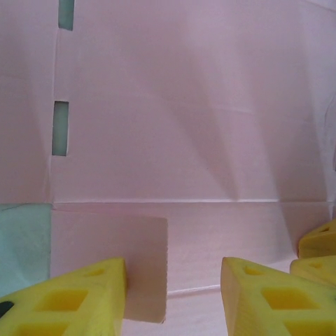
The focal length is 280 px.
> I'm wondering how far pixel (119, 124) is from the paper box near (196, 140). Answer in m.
0.035
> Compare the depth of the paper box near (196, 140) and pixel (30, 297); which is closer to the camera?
pixel (30, 297)
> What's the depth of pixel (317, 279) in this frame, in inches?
4.3
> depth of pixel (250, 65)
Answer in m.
0.131
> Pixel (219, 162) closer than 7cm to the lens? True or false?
false
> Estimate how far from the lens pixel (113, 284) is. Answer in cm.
7.7
